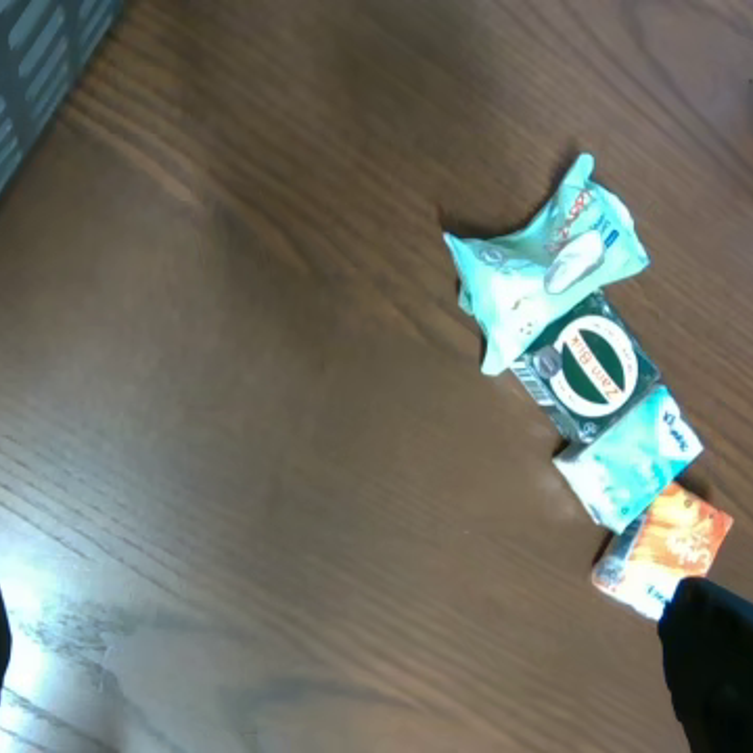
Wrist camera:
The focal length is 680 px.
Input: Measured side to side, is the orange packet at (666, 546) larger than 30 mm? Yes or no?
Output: Yes.
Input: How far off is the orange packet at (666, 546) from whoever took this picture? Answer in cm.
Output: 38.2 cm.
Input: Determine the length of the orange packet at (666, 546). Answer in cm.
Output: 7.2 cm.
